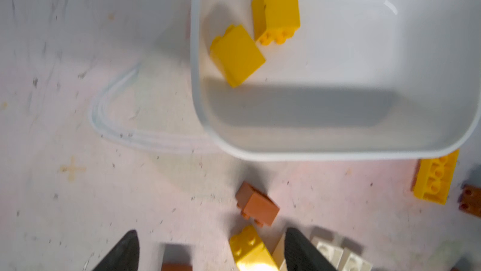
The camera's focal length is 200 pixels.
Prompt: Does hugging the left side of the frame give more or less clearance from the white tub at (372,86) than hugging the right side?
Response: More.

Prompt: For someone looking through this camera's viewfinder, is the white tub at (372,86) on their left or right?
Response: Right.

